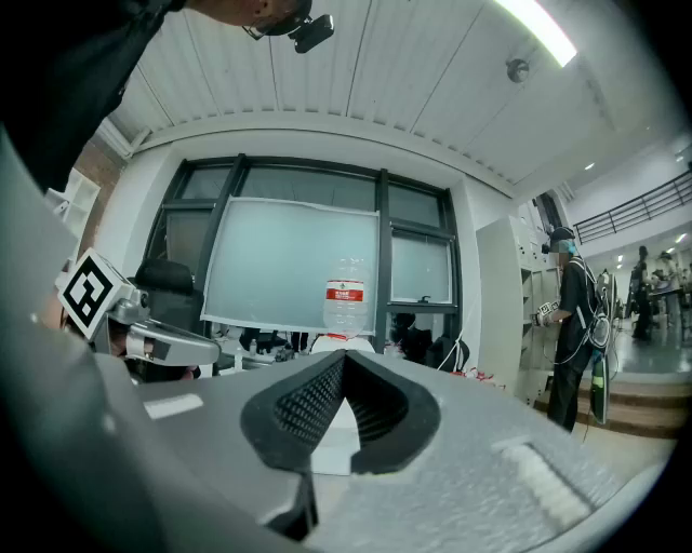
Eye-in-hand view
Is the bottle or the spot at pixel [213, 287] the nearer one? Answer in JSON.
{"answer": "bottle"}
